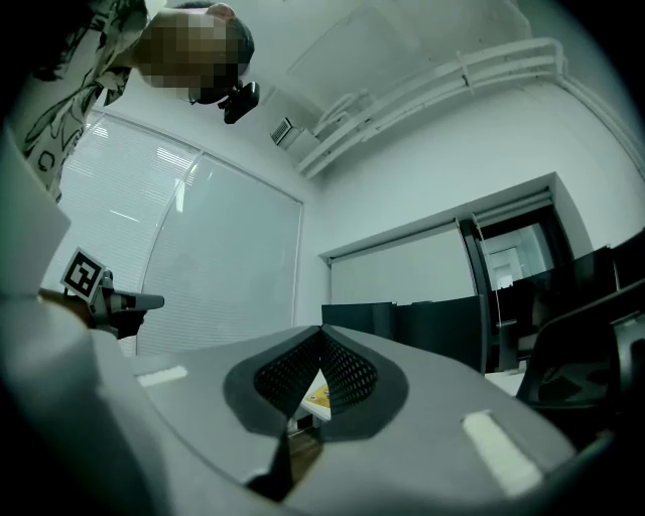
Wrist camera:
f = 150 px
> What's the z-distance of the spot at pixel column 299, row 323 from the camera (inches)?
It's roughly 51.2 inches from the lens.
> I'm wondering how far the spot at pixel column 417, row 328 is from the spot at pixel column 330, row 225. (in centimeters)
The distance is about 137.4 centimeters.
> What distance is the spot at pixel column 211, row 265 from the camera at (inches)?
About 36.7 inches from the camera.
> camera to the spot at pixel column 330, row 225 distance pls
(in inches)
About 66.0 inches from the camera.
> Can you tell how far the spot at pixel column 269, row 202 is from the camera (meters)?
Looks like 1.406 meters.
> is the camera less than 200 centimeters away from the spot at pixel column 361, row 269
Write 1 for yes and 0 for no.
1
